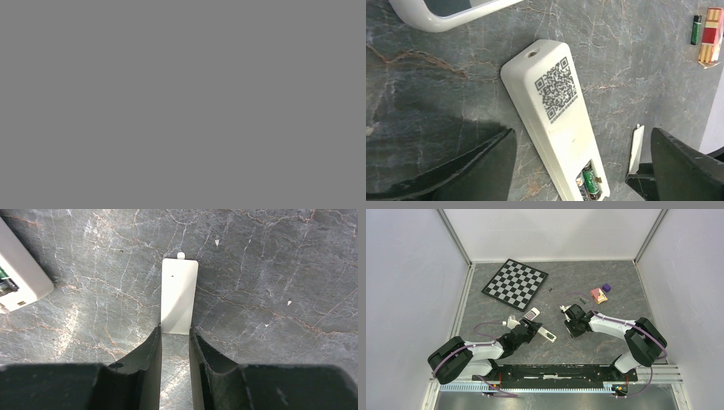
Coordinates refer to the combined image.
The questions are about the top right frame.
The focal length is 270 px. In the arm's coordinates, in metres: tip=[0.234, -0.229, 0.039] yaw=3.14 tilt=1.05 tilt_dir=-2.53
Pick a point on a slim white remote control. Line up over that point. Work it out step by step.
Slim white remote control: pixel (557, 117)
Where the gripper would land: (563, 130)
Gap right in the image ≈ -0.005 m
Gap up in the image ≈ 0.010 m
Image right, in the arm's axes = (cos(yaw), sin(yaw)) = (cos(3.14), sin(3.14)) = (-1.000, 0.002)
Image up, in the arm's axes = (-sin(yaw), cos(yaw)) = (-0.002, -1.000)
Move = gap right · image right + gap up · image up = -0.005 · (-1.000, 0.002) + 0.010 · (-0.002, -1.000) = (0.005, -0.010) m
Target = tip + move = (0.234, -0.229) + (0.005, -0.010) = (0.239, -0.239) m
Distance to move = √(0.005² + (-0.010)²) = 0.011 m
Lined up before moving (within 0.02 m)? 0.011 < 0.02, so yes
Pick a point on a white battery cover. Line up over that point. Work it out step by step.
White battery cover: pixel (635, 147)
Where the gripper would land: (563, 130)
Gap right in the image ≈ 0.149 m
Gap up in the image ≈ -0.091 m
Image right, in the arm's axes = (cos(yaw), sin(yaw)) = (cos(3.14), sin(3.14)) = (-1.000, 0.002)
Image up, in the arm's axes = (-sin(yaw), cos(yaw)) = (-0.002, -1.000)
Move = gap right · image right + gap up · image up = 0.149 · (-1.000, 0.002) + (-0.091) · (-0.002, -1.000) = (-0.149, 0.091) m
Target = tip + move = (0.234, -0.229) + (-0.149, 0.091) = (0.085, -0.138) m
Distance to move = √((-0.149)² + 0.091²) = 0.175 m
Lined up before moving (within 0.02 m)? 0.175 ≥ 0.02, so no
